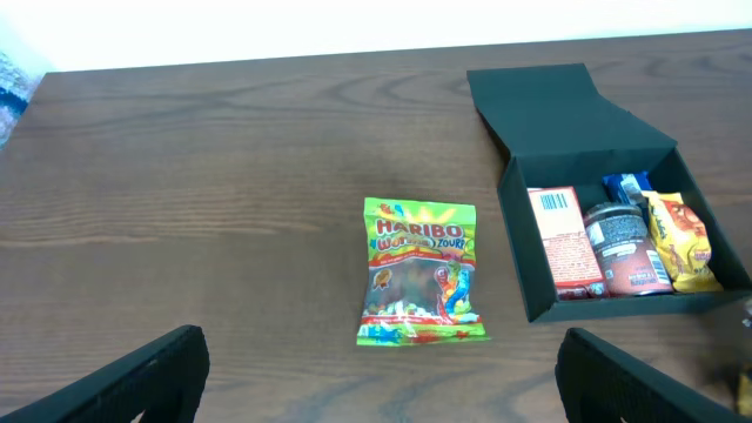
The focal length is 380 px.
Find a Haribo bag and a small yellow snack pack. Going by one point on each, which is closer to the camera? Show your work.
Haribo bag: at (421, 233), depth ≈ 46.3 cm
Small yellow snack pack: at (677, 227), depth ≈ 40.1 cm
Compare the depths: 40.1 < 46.3
Closer to the camera: small yellow snack pack
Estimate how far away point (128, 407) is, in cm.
6.8
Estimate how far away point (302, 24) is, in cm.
63.3
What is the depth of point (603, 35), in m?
0.67
